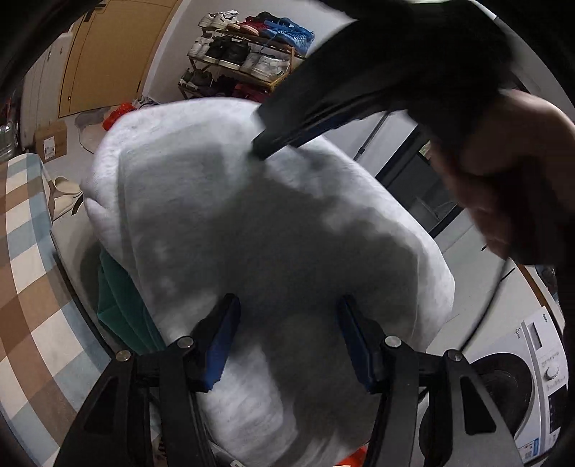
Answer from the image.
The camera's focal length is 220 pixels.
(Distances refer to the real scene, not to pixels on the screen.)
Based on this photo, what's the distance between the point at [325, 407] and the point at [289, 272]? A rough figure will do.
Answer:
7 centimeters
Estimate how far from the lens the point at [141, 263] is. A rough figure will do.
Answer:
10 centimeters
I need to know: is the point at [314, 289] over 8 centimeters from the camera? Return a boolean.
Answer:
True
Depth estimate for the point at [293, 377], please. A rough figure will do.
Answer:
9 centimeters
The point at [314, 289] and the point at [293, 377]: distance? A rough figure will do.
Answer:
5 centimeters
how far away is the point at [325, 407] from the camera in this shot
A rough figure will do.
Answer:
8 centimeters
Please give distance of the point at [238, 270] from the point at [141, 263]. A rough figure will do.
Answer:
5 centimeters
Give the depth of the point at [289, 272] relative to the camera. A rough figure will do.
Answer:
11 centimeters
